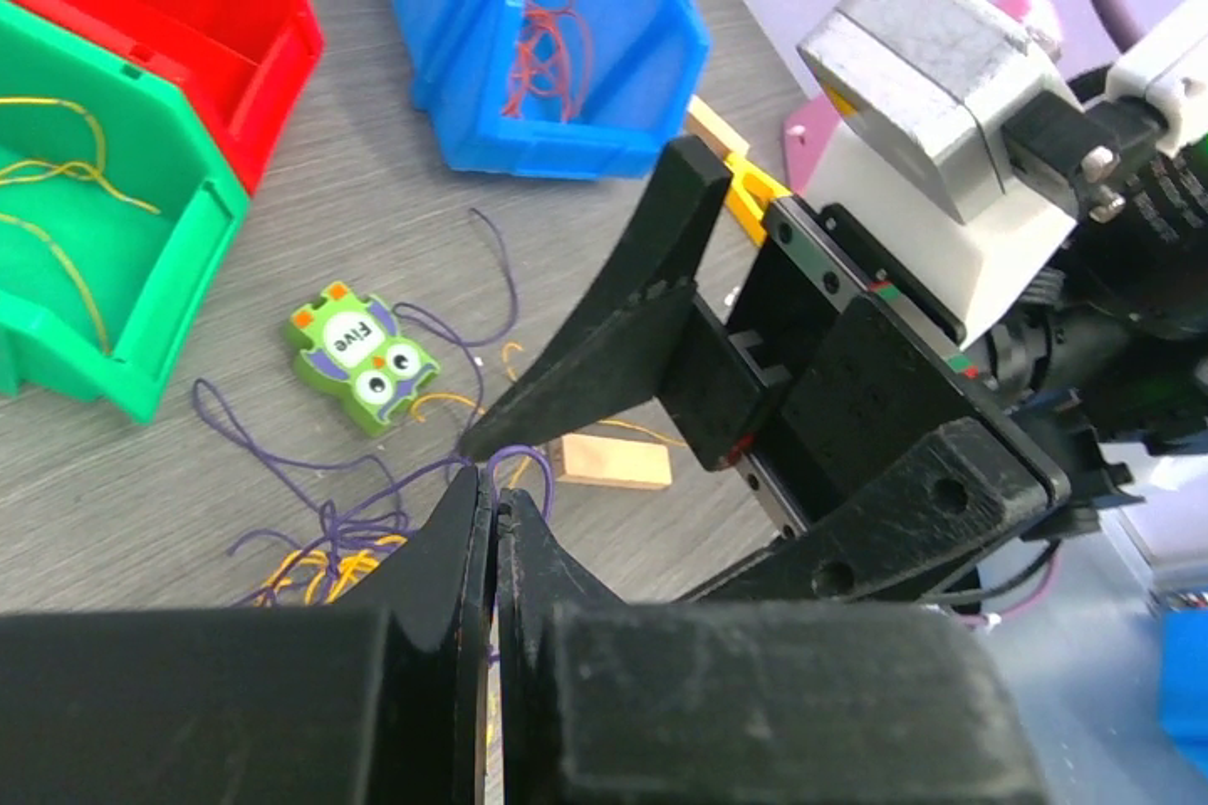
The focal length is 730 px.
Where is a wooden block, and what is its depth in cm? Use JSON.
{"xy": [599, 462], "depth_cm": 41.0}
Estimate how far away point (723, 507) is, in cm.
46.4
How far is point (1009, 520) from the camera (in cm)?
13.7
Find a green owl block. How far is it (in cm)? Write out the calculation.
Pixel: (363, 364)
Edges: (305, 306), (409, 403)
Span in pixels = √((409 − 305)² + (403 − 306)²) = 142 px
Physical span ≈ 6.9 cm
Depth = focal length × physical span ÷ span in pixels = 730 × 6.9 ÷ 142 = 35.5 cm
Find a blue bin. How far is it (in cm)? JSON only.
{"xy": [648, 34], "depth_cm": 46.7}
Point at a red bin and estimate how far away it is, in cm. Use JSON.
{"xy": [234, 49], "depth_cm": 39.9}
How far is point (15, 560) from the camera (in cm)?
27.4
